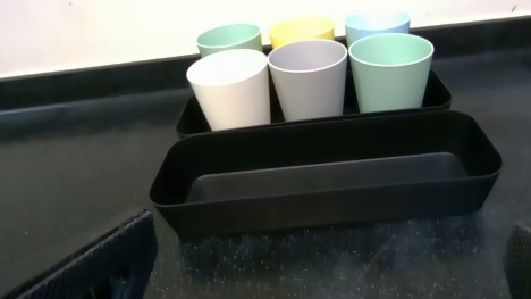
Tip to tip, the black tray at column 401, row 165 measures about 26.1 centimeters.
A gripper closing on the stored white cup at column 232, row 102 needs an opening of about 6.3 centimeters.
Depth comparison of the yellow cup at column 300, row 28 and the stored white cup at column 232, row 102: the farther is the yellow cup.
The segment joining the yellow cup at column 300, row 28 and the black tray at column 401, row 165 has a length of 18.9 centimeters.
